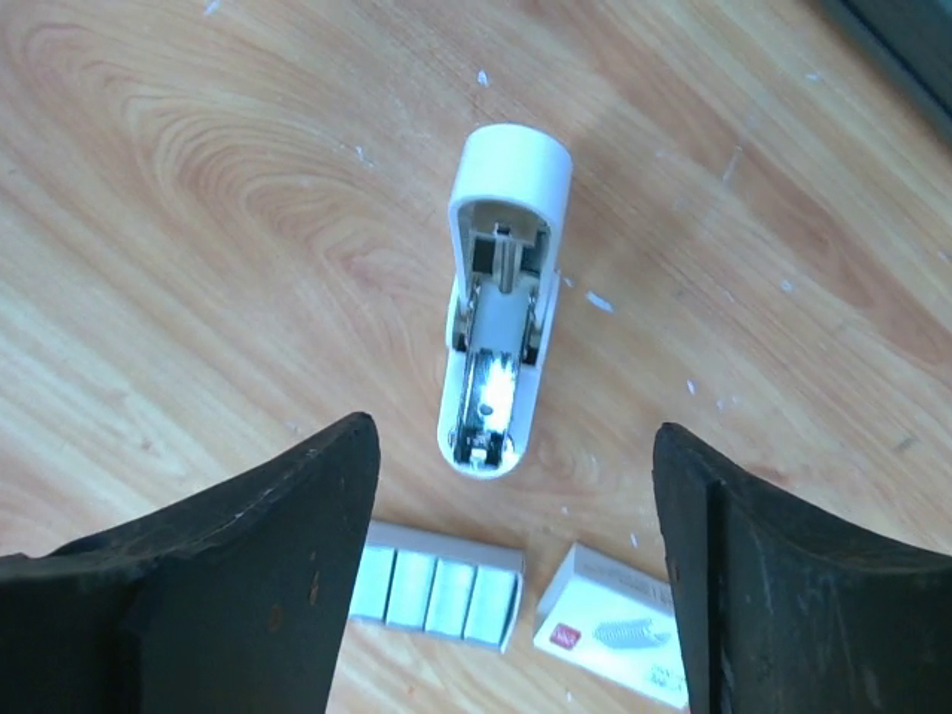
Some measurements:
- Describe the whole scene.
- A small white stapler with a shiny metal part stands on a wood-grain surface, between two dark gripper fingers. Below it are a grey tray-like item with four pale segments and a small white box with a red mark and a picture on it. Part of a dark object shows in the top right corner.
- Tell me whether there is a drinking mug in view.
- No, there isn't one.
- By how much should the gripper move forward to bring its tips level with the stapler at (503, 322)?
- 0.03 m
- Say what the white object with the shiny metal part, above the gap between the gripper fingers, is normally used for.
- Fastening sheets of paper together.
